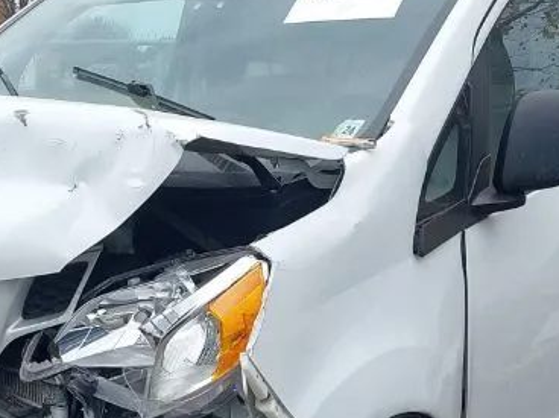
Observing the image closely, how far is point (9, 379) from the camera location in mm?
2850

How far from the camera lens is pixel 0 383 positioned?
2862mm

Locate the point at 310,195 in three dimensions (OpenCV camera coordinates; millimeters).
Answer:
(75, -32, 3115)

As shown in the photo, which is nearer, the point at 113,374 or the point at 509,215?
the point at 113,374

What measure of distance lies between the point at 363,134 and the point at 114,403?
1058 millimetres

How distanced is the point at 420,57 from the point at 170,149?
1055 millimetres

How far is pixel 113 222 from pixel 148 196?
0.31 feet

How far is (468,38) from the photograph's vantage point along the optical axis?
3626mm

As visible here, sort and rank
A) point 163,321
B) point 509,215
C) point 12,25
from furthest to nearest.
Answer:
1. point 12,25
2. point 509,215
3. point 163,321

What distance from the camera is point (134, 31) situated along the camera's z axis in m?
4.14

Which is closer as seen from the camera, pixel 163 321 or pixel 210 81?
pixel 163 321

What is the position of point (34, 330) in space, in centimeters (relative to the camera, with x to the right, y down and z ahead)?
(-54, 26, 274)

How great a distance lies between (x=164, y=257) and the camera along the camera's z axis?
301 cm

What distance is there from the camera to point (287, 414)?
106 inches

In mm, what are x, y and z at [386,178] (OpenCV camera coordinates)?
(263, -73, 3171)

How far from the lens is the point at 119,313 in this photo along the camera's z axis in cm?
270

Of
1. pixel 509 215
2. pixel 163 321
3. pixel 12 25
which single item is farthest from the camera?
pixel 12 25

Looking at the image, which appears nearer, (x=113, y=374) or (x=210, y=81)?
(x=113, y=374)

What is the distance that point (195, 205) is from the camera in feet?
10.4

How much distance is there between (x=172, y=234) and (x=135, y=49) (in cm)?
114

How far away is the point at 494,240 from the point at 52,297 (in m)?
1.40

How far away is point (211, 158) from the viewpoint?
9.96ft

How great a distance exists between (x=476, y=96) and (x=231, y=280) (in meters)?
1.22
